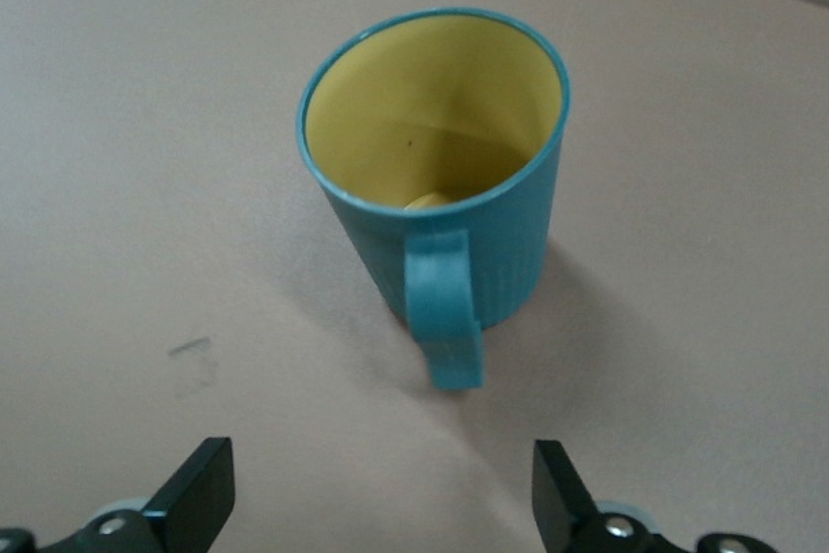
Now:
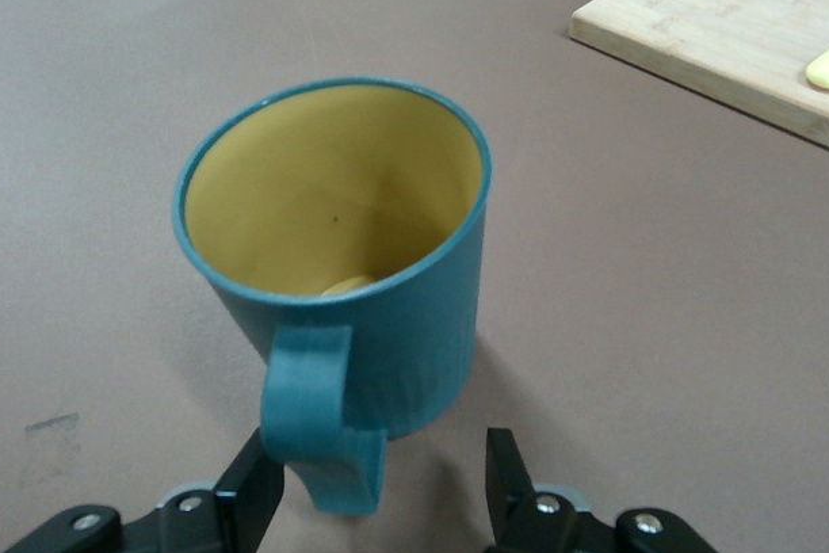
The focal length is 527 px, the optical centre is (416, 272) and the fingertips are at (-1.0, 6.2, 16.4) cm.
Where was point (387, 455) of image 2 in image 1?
[482, 342]
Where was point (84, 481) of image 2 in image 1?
[229, 389]
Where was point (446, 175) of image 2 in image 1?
[517, 90]
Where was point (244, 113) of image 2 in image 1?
[346, 46]
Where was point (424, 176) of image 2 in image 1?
[495, 94]
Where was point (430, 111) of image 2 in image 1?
[504, 35]
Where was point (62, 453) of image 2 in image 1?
[204, 369]
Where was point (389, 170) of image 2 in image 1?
[461, 93]
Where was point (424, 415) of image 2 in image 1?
[510, 307]
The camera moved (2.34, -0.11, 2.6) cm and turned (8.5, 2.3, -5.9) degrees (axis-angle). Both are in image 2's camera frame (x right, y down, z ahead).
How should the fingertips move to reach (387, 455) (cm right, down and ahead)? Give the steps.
Same point in image 1: (482, 342)
Lens distortion: small
Without the rotation = (482, 342) rotated by (-8.5, -2.3, 5.9) degrees = (451, 429)
Disparity in x = 451 − 387 = 64 px
Pixels from centre = 451 − 416 = 35 px
Depth = (focal length × move right − pixels from centre × move ahead) / disparity = (527 × 2.34 − 35 × 2.6) / 64 = (1233.18 − 91) / 64 = 1142.18 / 64 = 17.8 cm
Right of the camera = (x − centre x) × depth / focal length = (387 − 416) × 17.8 / 527 = -1.0 cm
Down from the camera = (y − centre y) × depth / focal length = (455 − 272) × 17.8 / 527 = 6.2 cm
Offset = (right, down, depth) − fingertips = (-1.0, 6.2, 17.8) − (-1.0, 6.2, 16.4) = (0.0, 0.0, 1.4) cm
Between the fingers? maybe
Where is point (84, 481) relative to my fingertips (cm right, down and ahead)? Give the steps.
Same point in image 1: (229, 389)
Lens distortion: small
Without the rotation = (229, 389) rotated by (-8.5, -2.3, 5.9) degrees = (180, 454)
Disparity in x = 180 − 84 = 96 px
Pixels from centre = 180 − 416 = -236 px
Depth = (focal length × move right − pixels from centre × move ahead) / disparity = (527 × 2.34 − (-236) × 2.6) / 96 = (1233.18 − (-613.6)) / 96 = 1846.78 / 96 = 19.2 cm
Right of the camera = (x − centre x) × depth / focal length = (84 − 416) × 19.2 / 527 = -12.1 cm
Down from the camera = (y − centre y) × depth / focal length = (481 − 272) × 19.2 / 527 = 7.6 cm
Offset = (right, down, depth) − fingertips = (-12.1, 7.6, 19.2) − (-1.0, 6.2, 16.4) = (-11.1, 1.4, 2.8) cm
Between the fingers? no
